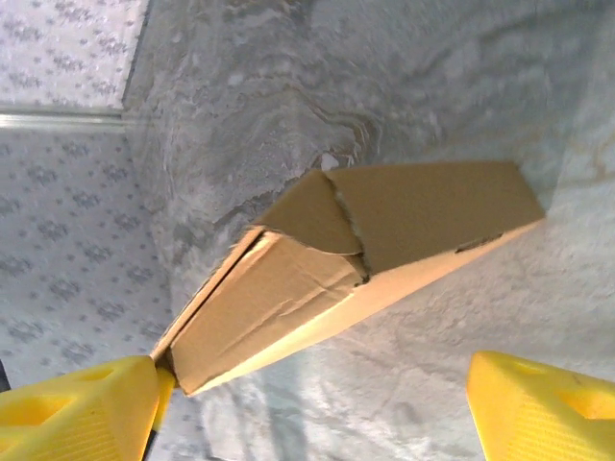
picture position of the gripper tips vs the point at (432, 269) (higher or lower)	Lower
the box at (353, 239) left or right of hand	Right
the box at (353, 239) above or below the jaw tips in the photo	Above
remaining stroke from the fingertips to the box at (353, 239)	1.4 inches
